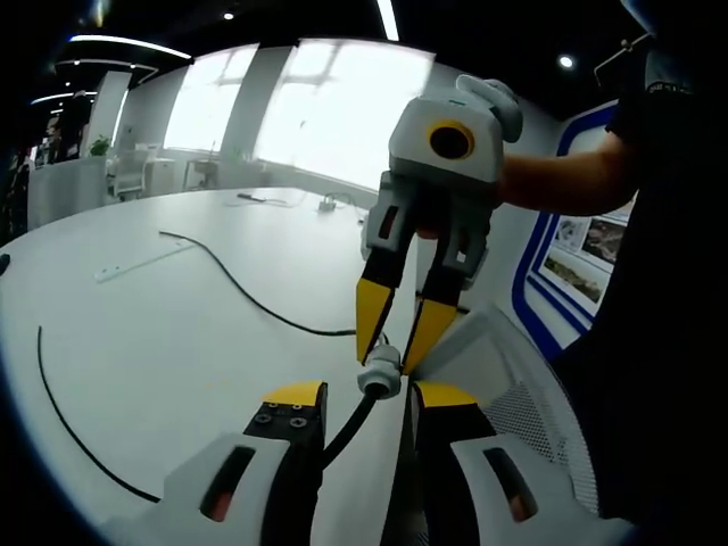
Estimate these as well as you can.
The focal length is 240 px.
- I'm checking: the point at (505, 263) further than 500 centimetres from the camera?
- No.
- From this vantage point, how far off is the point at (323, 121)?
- 230 centimetres.
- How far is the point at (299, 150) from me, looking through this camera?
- 248 centimetres.
